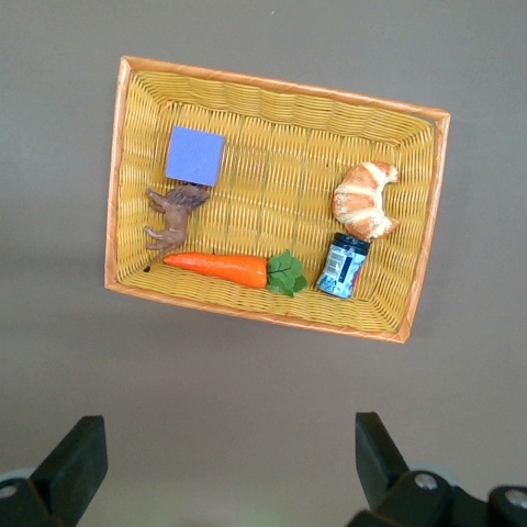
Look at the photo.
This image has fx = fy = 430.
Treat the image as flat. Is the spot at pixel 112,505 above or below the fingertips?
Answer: In the image, the spot at pixel 112,505 is below the fingertips.
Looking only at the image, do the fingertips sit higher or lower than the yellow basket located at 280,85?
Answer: In the image, the fingertips appear lower than the yellow basket located at 280,85.
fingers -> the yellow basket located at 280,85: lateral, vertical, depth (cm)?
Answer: About 3.7 centimeters right, 22.7 centimeters up and 34.9 centimeters forward.
